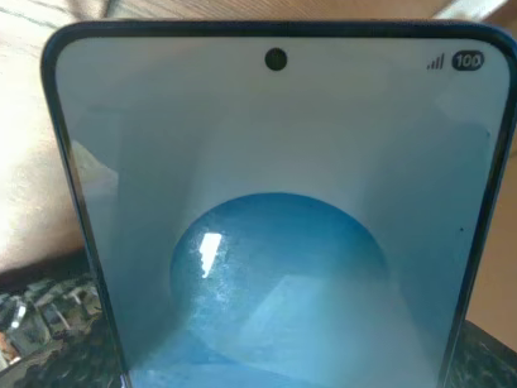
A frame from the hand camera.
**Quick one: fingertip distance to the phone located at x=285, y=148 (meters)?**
Approximately 0.048 metres

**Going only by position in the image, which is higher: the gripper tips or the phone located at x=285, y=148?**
The phone located at x=285, y=148

